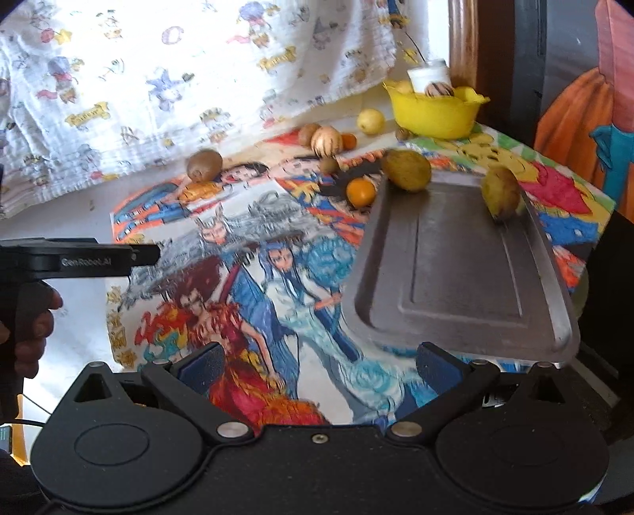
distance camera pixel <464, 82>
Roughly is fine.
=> 52 centimetres
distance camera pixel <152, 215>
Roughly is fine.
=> 37 centimetres
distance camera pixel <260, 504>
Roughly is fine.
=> 4 centimetres
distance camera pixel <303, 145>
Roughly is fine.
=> 49 centimetres
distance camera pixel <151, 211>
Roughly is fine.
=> 38 centimetres
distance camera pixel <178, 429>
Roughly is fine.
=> 5 centimetres
